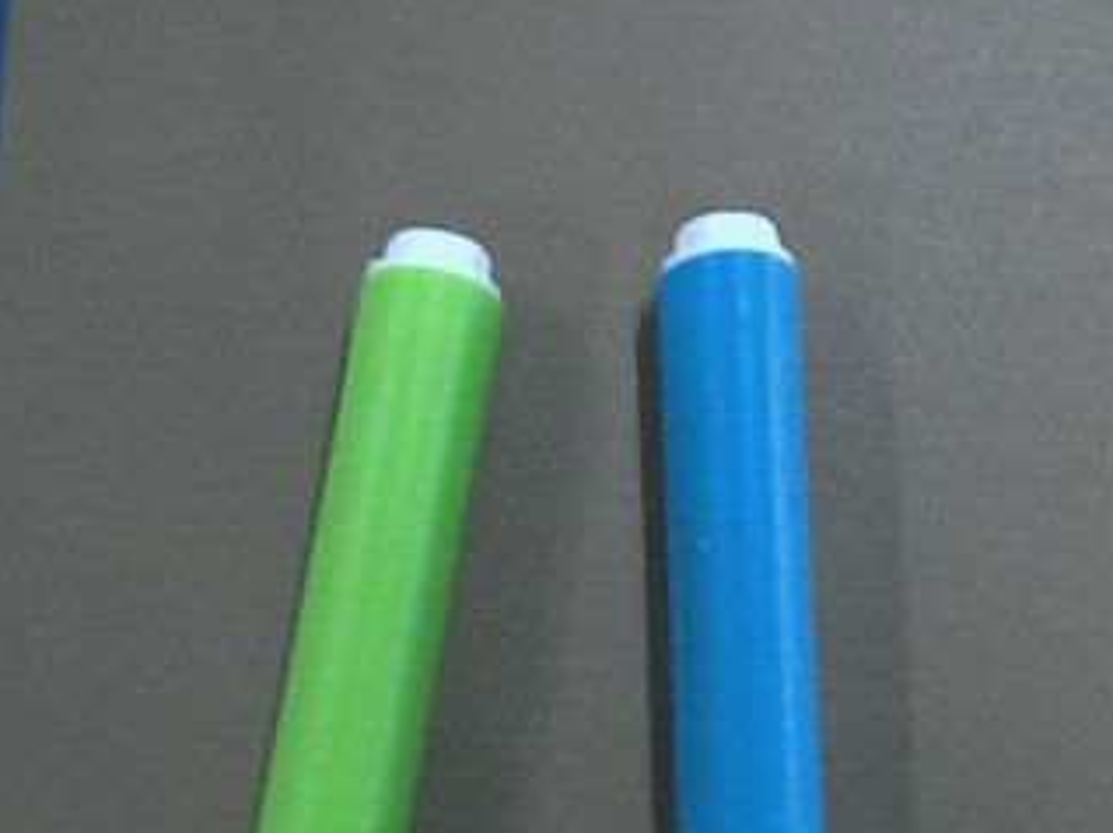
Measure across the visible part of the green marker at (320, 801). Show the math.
Actual span: about 1.4 cm
Endpoints: (266, 791), (407, 817)
Apparent span = sqrt((407 - 266)^2 + (817 - 791)^2) = 143 px
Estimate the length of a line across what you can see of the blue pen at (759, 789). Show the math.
Actual span: about 1.4 cm
Endpoints: (681, 793), (821, 787)
Apparent span = sqrt((821 - 681)^2 + (793 - 787)^2) = 140 px
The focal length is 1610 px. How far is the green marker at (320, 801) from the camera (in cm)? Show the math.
Distance from the camera = focal length * actual span / apparent span = 1610 * 1.4 / 143 = 15.8 cm
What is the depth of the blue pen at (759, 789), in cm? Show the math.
Distance from the camera = focal length * actual span / apparent span = 1610 * 1.4 / 140 = 16.1 cm
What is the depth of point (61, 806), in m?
0.173
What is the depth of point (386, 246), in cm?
18.5
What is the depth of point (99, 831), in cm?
17.2
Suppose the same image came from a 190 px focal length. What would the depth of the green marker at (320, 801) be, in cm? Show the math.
Distance from the camera = focal length * actual span / apparent span = 190 * 1.4 / 143 = 1.9 cm
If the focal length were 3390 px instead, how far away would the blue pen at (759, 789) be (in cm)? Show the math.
Distance from the camera = focal length * actual span / apparent span = 3390 * 1.4 / 140 = 33.9 cm
